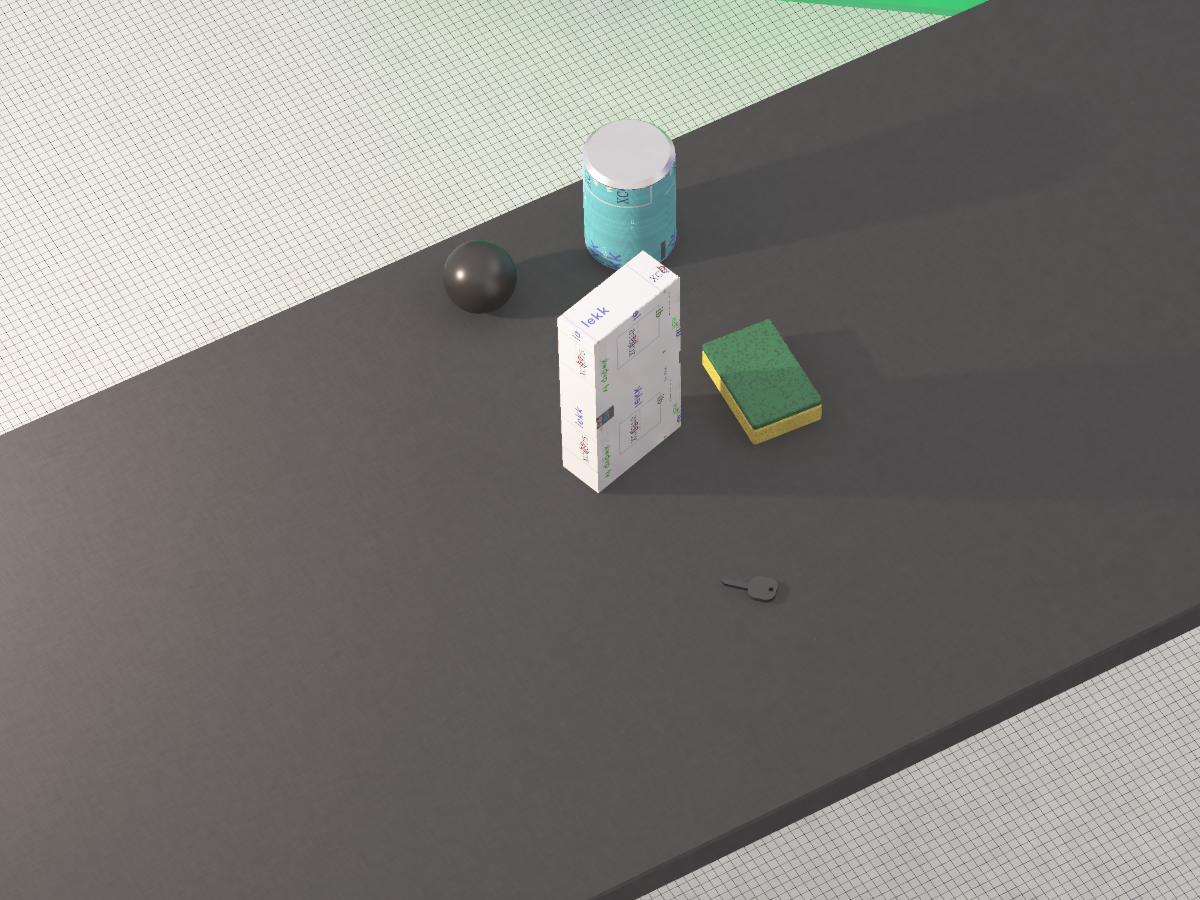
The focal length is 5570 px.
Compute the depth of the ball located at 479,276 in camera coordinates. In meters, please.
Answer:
4.42
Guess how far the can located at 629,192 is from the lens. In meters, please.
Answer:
4.40
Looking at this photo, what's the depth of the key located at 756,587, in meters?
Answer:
4.28
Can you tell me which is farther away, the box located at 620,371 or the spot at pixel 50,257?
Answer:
spot at pixel 50,257
